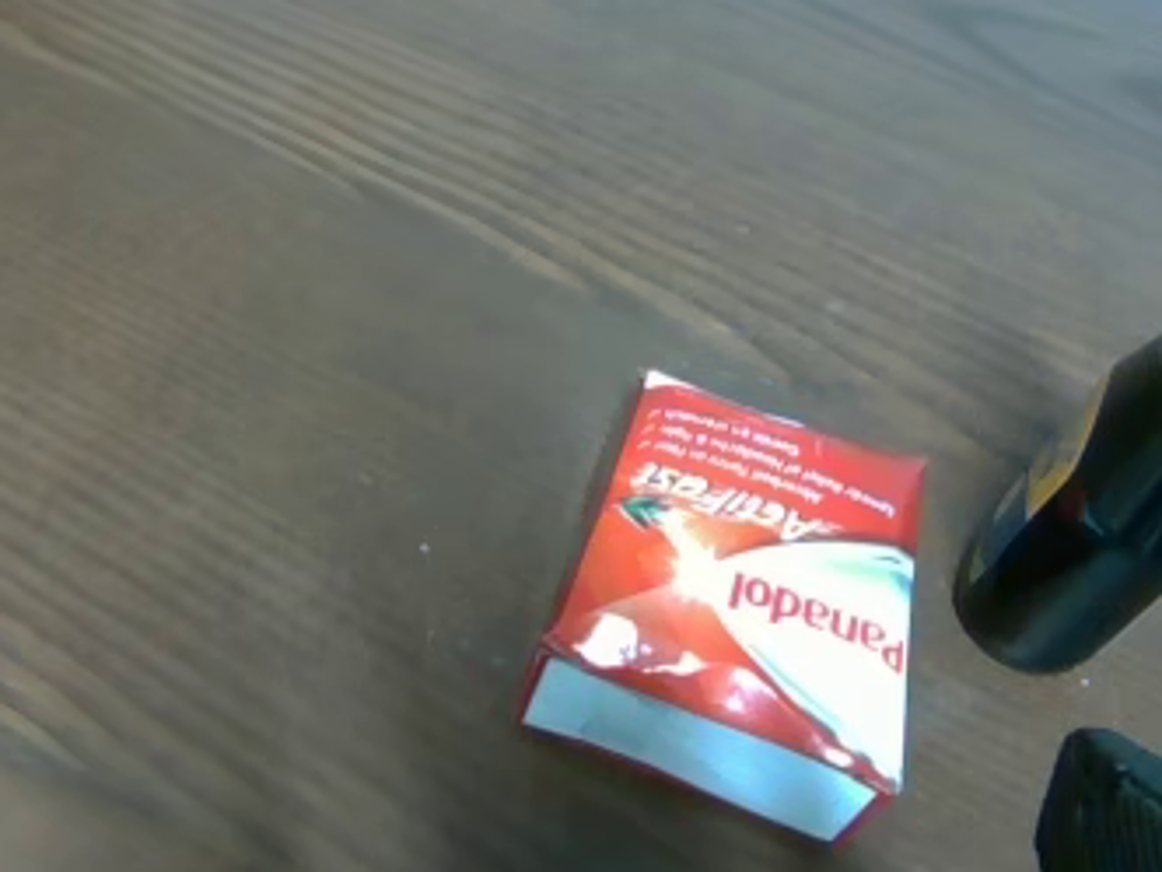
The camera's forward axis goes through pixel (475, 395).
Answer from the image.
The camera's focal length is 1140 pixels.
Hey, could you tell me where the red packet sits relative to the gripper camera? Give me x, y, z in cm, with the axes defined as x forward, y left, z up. [22.1, -4.9, -4.7]
